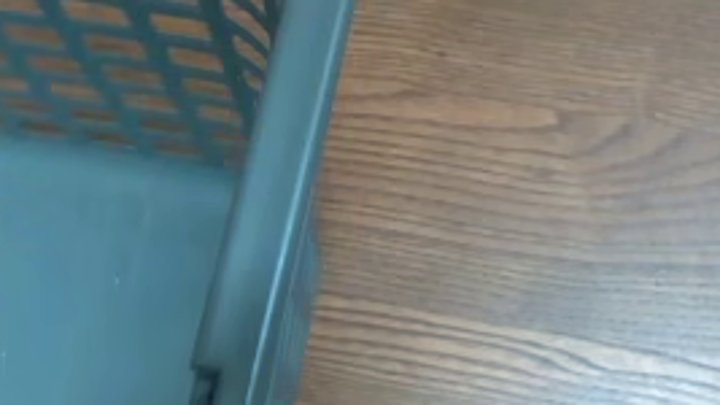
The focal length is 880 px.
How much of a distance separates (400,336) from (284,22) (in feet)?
0.918

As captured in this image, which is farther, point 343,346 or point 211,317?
point 343,346

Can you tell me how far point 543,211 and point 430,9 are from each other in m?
0.136

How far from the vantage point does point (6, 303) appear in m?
0.467

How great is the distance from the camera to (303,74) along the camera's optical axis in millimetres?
193

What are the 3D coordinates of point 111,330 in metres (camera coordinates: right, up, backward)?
(-0.128, -0.067, -0.457)

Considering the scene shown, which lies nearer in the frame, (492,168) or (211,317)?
(211,317)

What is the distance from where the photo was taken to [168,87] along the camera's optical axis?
38.3 centimetres

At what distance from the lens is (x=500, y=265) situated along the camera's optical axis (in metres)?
0.457

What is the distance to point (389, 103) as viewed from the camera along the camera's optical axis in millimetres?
492

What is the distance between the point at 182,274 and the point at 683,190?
26.8cm

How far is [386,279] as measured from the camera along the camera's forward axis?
1.513 ft

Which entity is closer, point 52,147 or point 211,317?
point 211,317

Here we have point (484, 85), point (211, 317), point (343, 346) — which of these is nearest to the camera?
point (211, 317)

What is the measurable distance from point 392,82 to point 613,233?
0.484 feet

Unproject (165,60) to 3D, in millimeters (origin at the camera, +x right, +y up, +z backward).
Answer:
(-77, 57, -359)

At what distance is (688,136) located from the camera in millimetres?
468

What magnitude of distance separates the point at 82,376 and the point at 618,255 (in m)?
0.284

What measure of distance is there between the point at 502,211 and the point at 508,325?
6.1 centimetres

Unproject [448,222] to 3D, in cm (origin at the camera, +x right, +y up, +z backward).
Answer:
(4.8, -1.1, -46.7)

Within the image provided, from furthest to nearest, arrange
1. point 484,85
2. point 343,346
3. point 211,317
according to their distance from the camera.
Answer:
point 484,85 → point 343,346 → point 211,317

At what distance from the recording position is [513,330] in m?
0.446

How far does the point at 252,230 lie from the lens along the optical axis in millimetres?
182
